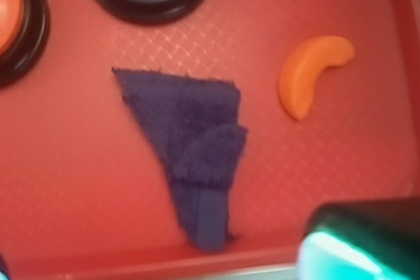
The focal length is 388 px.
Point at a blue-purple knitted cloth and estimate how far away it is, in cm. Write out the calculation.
Position in the image: (193, 139)
Opposite edges: (161, 163), (241, 126)
Apparent size = √((241 − 161)² + (163 − 126)²) = 88 px
True size ≈ 5.5 cm
Distance = focal length × true size ÷ apparent size = 388 × 5.5 ÷ 88 = 24.2 cm
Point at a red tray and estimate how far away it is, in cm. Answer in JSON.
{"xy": [43, 192], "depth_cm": 25.4}
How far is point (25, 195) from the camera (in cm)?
25.4
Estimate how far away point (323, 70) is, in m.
0.259
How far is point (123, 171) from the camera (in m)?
0.254
